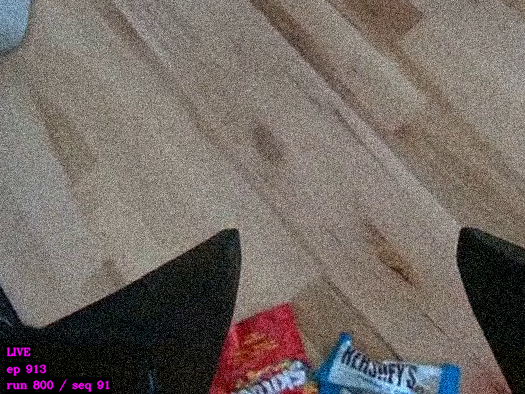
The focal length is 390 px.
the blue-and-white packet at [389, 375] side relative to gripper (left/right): Right.
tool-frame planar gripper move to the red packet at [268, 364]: Left by 45 millimeters / down by 161 millimeters.
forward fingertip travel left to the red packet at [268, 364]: 112 millimeters.
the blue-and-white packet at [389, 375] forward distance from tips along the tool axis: 92 millimeters.
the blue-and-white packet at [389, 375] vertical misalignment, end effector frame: Down by 150 millimeters.
